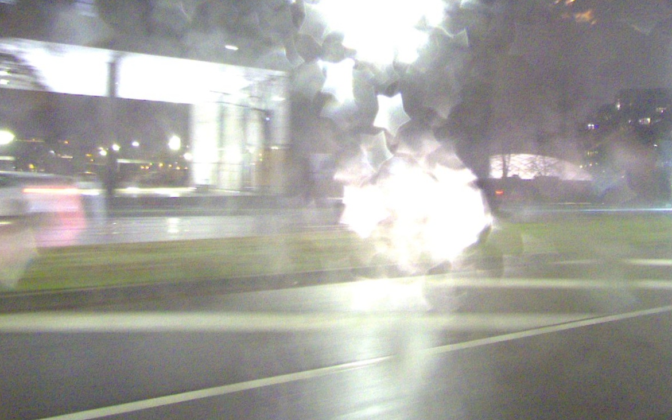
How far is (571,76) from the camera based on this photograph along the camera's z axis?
3340 cm

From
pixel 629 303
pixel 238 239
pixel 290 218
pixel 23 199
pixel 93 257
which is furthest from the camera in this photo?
pixel 23 199

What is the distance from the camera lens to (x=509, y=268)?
906cm

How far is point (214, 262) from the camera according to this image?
7685 mm

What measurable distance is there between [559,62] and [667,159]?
489 inches

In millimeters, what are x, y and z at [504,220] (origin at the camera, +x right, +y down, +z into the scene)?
(4489, 254, 15127)

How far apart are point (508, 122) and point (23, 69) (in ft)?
75.3

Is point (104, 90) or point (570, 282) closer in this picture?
point (570, 282)

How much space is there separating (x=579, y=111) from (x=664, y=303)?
102 feet

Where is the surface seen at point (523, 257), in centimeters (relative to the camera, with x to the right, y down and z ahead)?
(318, 77, 972)

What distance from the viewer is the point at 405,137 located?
36.3 metres

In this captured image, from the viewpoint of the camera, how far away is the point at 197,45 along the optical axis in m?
28.8

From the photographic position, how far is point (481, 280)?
25.9 ft

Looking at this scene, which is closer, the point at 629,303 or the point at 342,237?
the point at 629,303

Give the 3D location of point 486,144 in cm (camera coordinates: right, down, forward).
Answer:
(1081, -453, 4037)

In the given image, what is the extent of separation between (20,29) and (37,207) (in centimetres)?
653

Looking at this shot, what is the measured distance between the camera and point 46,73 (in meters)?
19.5

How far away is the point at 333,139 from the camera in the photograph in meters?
33.6

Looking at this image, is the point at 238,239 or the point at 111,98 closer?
the point at 238,239

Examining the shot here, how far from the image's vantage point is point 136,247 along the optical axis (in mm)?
9124

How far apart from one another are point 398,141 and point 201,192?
13329 millimetres

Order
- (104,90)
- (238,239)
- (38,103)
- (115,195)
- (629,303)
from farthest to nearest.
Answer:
(104,90), (115,195), (38,103), (238,239), (629,303)

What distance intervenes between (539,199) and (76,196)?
1205 inches
